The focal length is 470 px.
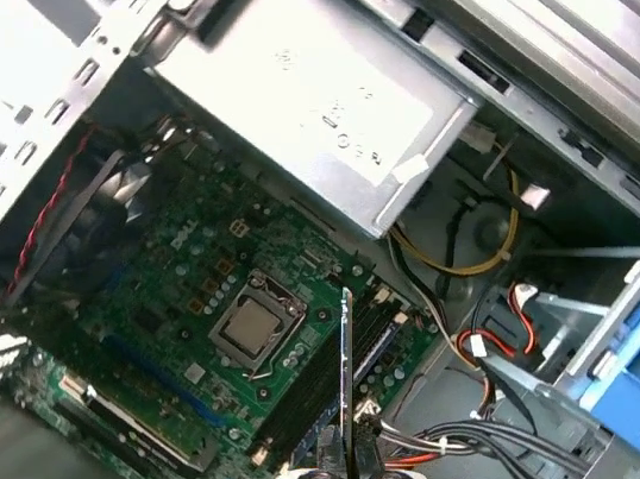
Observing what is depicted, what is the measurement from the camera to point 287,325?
353 mm

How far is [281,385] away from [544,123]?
0.254 m

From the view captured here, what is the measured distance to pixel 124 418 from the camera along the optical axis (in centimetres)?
28.5

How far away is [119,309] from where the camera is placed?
1.173 feet

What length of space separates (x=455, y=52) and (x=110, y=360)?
28.9 cm

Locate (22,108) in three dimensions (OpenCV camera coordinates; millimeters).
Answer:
(-222, -97, 351)

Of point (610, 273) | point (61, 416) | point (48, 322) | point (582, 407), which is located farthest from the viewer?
point (61, 416)

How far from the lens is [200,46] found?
22.0 cm

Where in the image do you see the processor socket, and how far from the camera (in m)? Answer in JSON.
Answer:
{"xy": [253, 329], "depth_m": 0.353}

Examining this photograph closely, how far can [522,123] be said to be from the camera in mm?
212

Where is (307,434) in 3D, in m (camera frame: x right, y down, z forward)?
(-0.009, 0.145, 0.343)

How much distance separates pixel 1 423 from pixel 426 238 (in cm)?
34.3

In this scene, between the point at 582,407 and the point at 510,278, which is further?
the point at 510,278

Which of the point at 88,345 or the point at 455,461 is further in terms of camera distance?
the point at 455,461

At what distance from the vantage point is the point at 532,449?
0.277 meters

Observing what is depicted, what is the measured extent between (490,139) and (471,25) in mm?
87

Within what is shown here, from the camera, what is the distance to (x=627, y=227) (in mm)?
240

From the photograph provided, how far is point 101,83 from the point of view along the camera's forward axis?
0.207 meters
